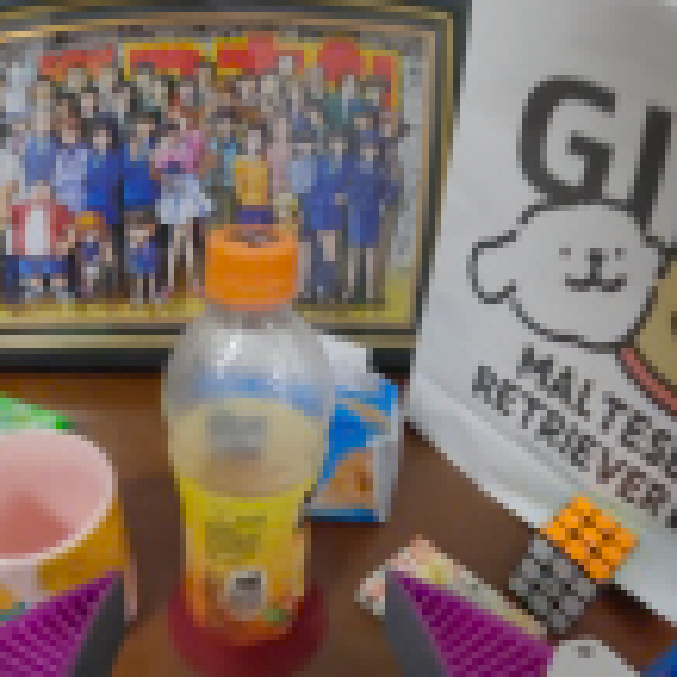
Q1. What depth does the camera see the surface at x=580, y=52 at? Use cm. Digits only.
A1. 25.8

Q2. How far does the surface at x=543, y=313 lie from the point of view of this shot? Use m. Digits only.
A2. 0.326

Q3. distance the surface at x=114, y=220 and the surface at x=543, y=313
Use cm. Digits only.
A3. 34.0

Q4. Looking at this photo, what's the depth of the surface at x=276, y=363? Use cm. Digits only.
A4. 17.7

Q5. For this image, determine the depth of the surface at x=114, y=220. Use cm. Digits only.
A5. 42.2

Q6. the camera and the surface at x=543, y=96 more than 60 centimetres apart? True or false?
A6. False.

